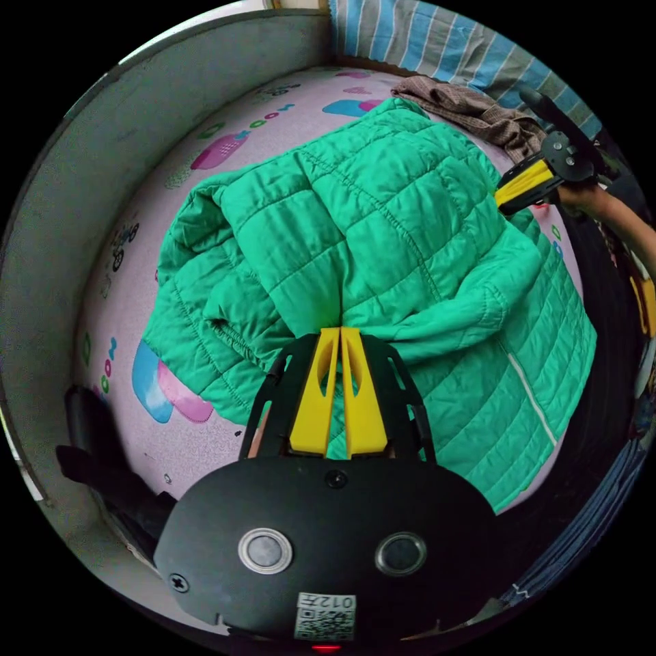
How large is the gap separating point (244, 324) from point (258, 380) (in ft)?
0.14

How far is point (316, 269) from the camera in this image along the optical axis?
12.6cm

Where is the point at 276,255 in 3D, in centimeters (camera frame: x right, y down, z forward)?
(-3.7, -5.2, 12.0)

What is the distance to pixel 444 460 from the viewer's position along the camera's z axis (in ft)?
0.45

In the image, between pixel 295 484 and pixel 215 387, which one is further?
pixel 215 387

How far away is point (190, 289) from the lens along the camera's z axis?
140 mm

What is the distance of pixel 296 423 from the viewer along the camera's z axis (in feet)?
0.22

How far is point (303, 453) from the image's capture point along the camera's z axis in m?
0.06

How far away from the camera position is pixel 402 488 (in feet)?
0.14

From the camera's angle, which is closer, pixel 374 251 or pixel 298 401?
pixel 298 401

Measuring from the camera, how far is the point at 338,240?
12.9cm

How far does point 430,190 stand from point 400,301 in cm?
9.2

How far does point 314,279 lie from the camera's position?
12.6 centimetres

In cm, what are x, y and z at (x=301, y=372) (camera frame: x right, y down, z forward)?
(-1.4, 1.8, 8.9)

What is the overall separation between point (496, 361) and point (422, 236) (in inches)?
5.44

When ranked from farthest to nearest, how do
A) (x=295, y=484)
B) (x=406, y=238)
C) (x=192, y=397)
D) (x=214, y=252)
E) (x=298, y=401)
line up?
(x=192, y=397)
(x=214, y=252)
(x=406, y=238)
(x=298, y=401)
(x=295, y=484)

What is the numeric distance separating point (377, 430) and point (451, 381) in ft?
0.38

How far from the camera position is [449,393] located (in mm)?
141

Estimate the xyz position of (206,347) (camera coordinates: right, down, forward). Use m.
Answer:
(-0.101, 0.011, 0.135)

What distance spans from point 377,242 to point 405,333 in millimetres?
64

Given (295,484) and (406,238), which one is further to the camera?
(406,238)

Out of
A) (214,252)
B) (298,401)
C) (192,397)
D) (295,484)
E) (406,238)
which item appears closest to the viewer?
(295,484)

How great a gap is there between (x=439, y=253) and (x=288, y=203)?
11.8cm
